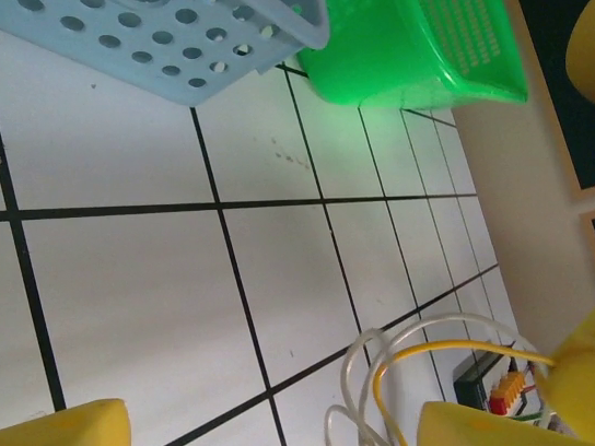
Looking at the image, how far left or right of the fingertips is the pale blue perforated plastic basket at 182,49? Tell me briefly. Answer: Roughly 0.037m left.
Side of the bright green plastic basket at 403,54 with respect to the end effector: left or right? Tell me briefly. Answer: Right.
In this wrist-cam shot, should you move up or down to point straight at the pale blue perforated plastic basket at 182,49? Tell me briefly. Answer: Up, in its own frame.
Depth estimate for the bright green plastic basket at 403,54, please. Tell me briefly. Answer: 0.262m.
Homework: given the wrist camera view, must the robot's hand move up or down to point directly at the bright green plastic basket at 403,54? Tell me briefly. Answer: In the picture, up.
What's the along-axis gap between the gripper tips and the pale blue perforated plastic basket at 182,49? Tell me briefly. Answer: Looks like 0.131m.
